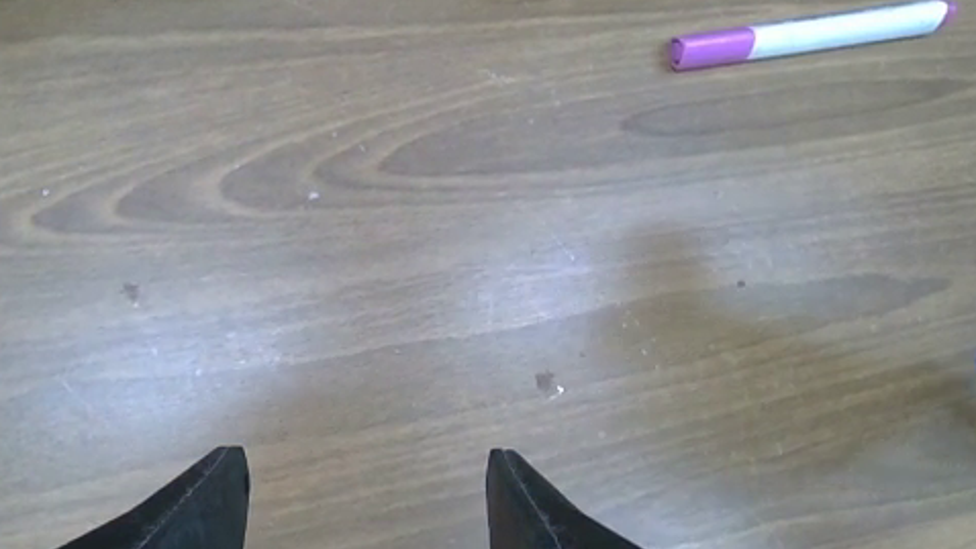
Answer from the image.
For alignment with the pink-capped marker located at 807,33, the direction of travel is right.
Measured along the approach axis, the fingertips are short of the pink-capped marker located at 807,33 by 21.8 cm.
